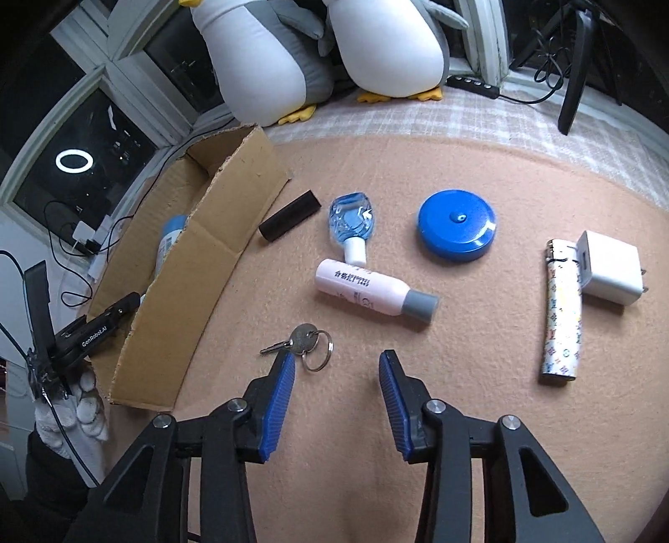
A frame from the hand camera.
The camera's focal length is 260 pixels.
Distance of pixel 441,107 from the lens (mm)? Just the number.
210

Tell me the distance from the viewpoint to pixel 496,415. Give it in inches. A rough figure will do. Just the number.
4

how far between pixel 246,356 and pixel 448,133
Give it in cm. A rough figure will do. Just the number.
25

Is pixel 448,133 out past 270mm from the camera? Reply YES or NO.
NO

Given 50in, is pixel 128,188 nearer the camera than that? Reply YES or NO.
YES

